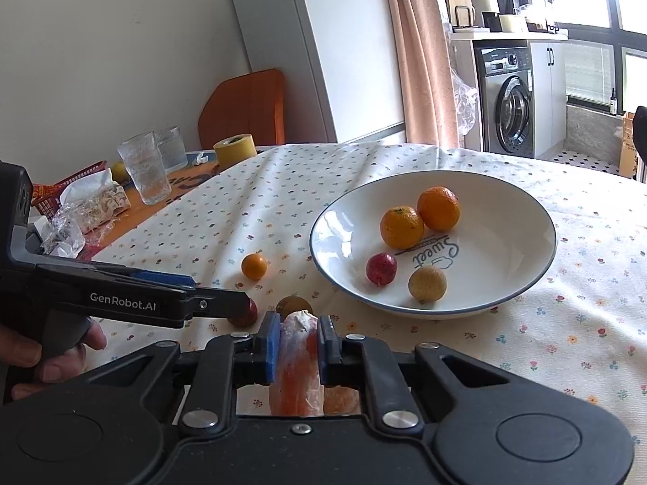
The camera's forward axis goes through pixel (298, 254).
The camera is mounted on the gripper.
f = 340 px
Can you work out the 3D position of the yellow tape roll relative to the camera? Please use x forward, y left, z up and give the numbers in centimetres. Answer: (63.4, 11.8, 17.5)
